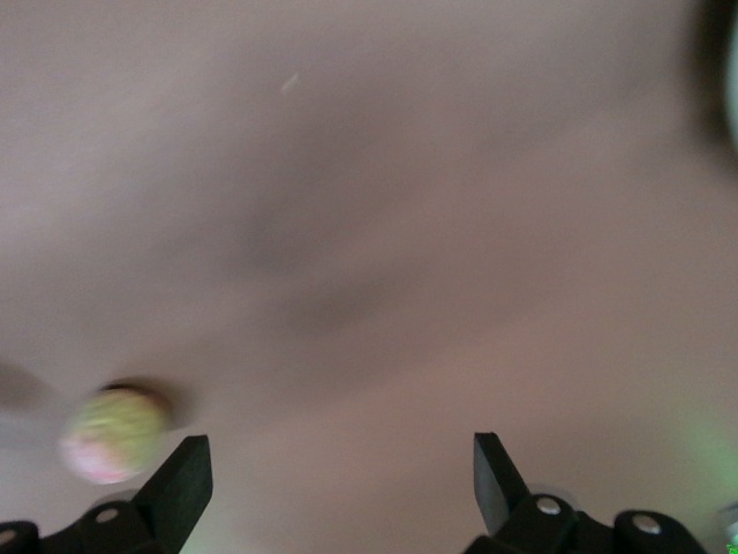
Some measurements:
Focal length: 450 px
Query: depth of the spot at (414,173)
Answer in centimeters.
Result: 27.3 cm.
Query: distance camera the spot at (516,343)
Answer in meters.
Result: 0.344 m.
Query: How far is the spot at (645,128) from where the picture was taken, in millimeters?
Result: 250 mm.
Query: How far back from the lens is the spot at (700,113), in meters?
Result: 0.244 m.
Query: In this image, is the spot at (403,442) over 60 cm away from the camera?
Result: No.
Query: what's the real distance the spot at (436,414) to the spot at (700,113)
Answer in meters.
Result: 0.287 m.
